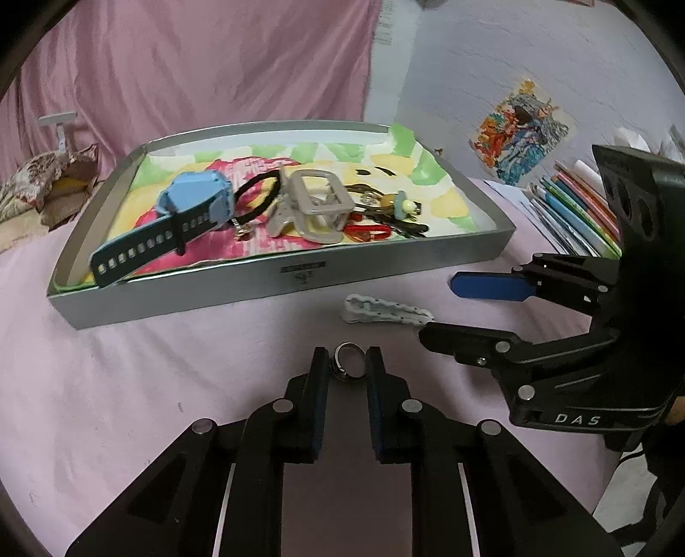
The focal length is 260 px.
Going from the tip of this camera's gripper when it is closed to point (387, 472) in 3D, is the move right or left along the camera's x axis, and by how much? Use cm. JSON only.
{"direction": "right", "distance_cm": 2.0}

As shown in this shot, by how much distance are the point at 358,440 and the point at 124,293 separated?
5.40 inches

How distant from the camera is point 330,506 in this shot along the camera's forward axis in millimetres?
84

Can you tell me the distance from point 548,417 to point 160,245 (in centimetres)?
18.6

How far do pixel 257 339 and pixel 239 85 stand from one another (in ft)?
3.683

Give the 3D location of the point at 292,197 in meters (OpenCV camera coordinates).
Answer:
(-0.034, -0.060, 0.164)

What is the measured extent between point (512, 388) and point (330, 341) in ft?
0.304

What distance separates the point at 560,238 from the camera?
27.0cm

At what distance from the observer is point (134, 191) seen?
198mm

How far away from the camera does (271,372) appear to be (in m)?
0.121

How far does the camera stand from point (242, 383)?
0.375 feet

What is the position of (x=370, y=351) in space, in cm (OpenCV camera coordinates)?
(1.2, 2.8, 11.4)

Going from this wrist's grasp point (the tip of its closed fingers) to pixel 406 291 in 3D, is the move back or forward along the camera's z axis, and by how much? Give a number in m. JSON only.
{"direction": "forward", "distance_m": 0.038}

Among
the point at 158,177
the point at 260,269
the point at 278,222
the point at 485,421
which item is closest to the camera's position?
the point at 485,421

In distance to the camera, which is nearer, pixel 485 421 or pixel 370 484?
pixel 485 421

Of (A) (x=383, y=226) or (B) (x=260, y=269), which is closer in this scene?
(B) (x=260, y=269)

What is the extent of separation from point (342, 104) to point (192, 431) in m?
1.259

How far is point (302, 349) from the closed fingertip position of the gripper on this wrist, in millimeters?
21

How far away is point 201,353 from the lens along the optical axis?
119 mm

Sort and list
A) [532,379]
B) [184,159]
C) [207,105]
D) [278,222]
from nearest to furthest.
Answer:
[532,379] < [278,222] < [184,159] < [207,105]

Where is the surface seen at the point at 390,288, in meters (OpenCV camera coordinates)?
(0.030, 0.000, 0.168)

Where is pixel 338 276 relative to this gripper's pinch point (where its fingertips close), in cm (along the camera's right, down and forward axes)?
(-0.3, -4.2, 2.3)

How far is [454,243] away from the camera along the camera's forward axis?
0.162 m

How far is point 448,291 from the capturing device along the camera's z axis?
175 mm

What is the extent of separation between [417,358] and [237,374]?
0.095 meters

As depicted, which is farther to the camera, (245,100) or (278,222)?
(245,100)

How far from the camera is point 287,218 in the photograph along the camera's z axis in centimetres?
16.7
